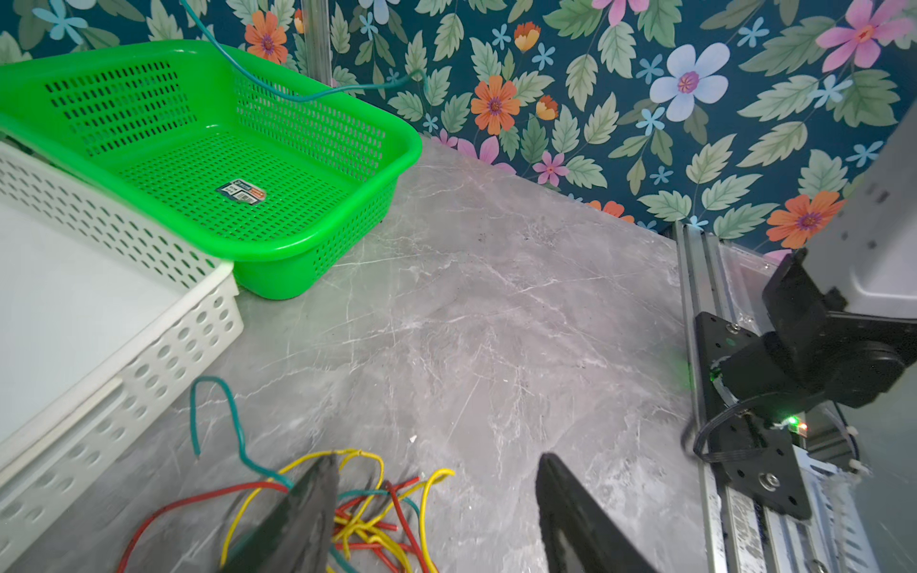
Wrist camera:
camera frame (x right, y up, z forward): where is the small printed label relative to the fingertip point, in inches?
(-10.1, 6.5, 12.0)
